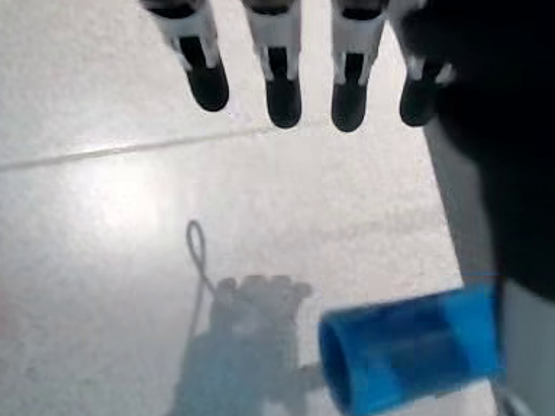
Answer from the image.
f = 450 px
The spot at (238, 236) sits 45.3 cm from the camera.
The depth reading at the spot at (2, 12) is 47.0 cm.
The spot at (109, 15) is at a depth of 49.3 cm.
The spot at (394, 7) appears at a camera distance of 14.1 cm.
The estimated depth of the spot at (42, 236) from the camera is 41.9 cm.
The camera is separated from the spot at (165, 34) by 15.0 cm.
